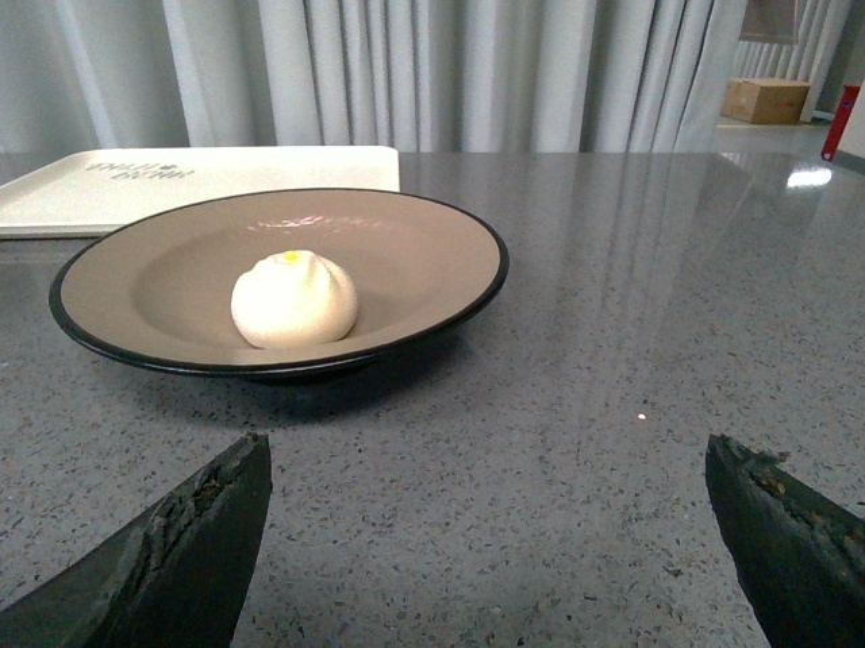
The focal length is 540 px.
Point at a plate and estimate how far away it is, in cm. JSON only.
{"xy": [142, 296], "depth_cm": 28.1}
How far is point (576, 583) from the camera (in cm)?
17.0
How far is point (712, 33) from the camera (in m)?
0.631
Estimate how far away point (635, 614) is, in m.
0.161
